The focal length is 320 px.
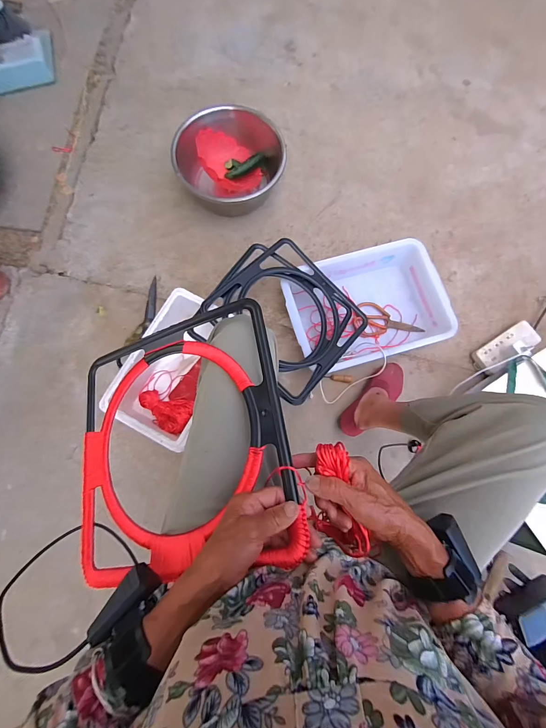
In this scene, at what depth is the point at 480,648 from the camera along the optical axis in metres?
0.294

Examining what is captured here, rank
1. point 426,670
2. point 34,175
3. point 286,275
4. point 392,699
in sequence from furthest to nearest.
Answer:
point 34,175, point 286,275, point 426,670, point 392,699

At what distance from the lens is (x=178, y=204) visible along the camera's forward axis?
0.970 metres

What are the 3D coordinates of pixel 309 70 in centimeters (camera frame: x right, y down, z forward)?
(12.9, -104.5, 112.2)

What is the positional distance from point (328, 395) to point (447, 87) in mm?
1172

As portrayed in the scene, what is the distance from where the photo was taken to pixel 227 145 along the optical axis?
0.979m

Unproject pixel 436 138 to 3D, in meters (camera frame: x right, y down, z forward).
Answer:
(0.557, -0.771, 1.076)

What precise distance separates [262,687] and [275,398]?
9.82 inches

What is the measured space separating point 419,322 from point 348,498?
0.733 metres

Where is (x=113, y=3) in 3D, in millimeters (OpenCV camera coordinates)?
(-583, -1321, 1153)

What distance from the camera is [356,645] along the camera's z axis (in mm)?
228

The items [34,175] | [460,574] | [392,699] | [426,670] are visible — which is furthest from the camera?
[34,175]

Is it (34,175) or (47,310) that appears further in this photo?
(34,175)

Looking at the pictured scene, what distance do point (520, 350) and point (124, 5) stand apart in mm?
1761

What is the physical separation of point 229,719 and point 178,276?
2.994ft

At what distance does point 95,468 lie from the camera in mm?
469

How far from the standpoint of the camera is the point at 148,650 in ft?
0.881

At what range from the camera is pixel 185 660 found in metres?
0.225

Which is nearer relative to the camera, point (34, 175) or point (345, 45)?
point (34, 175)

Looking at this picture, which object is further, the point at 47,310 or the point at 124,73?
the point at 124,73

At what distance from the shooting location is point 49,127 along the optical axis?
1.026m

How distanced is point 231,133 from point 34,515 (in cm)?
121.9

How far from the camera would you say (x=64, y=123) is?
1.036 metres
